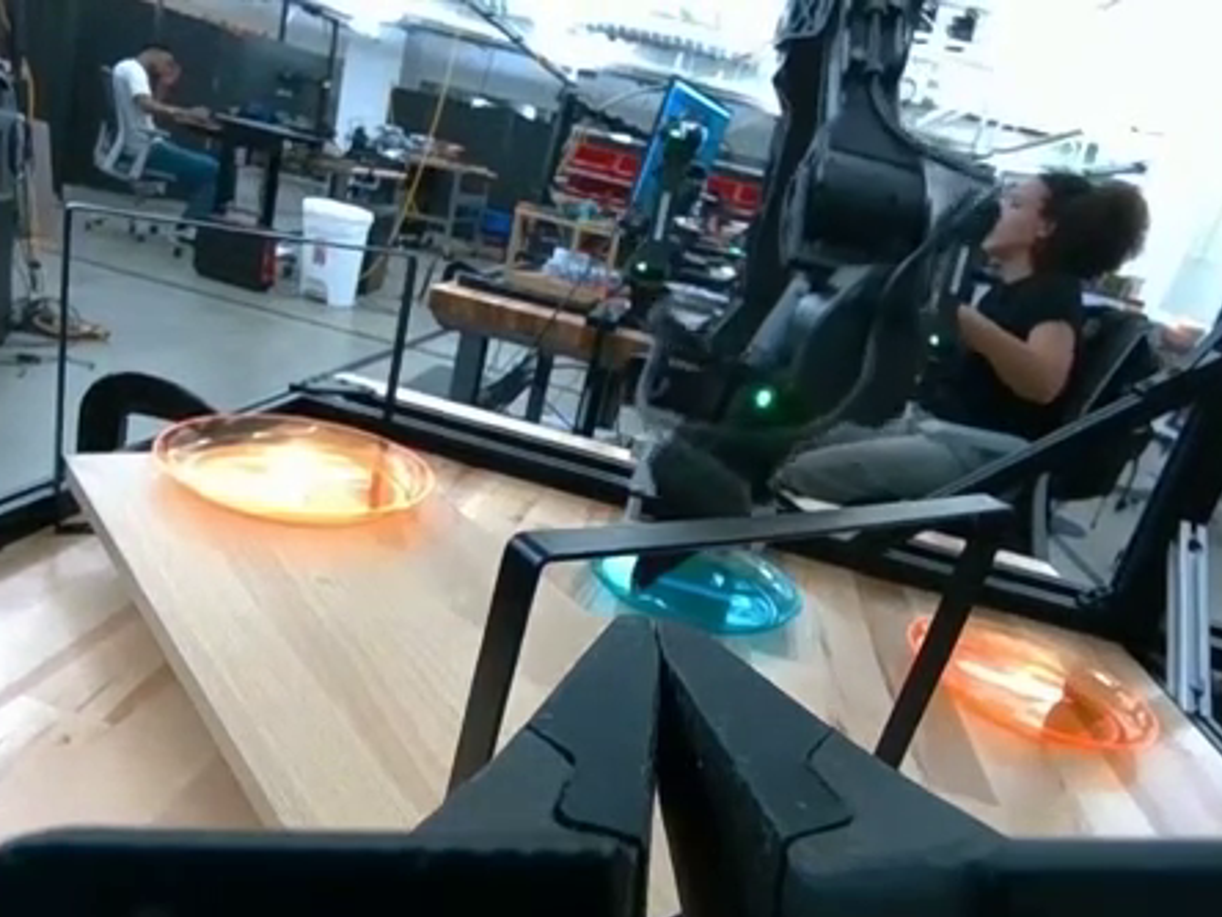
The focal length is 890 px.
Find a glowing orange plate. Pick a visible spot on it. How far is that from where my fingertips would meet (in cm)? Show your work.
Where the fingertips would meet: pixel (664, 658), depth: about 11.0 cm
Glowing orange plate: pixel (295, 469), depth: about 56.7 cm
Ahead = object depth - fingertip depth = 56.7 - 11.0 = 45.7 cm
Right of the fingertips: about -19.2 cm
Down from the fingertips: about -4.0 cm
Distance = sqrt(ahead^2 + right^2 + down^2) = sqrt(45.7^2 + (-19.2)^2 + (-4.0)^2) = 49.7 cm
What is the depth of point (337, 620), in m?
0.401
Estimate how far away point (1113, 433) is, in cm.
68.4
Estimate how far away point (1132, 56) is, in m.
4.001
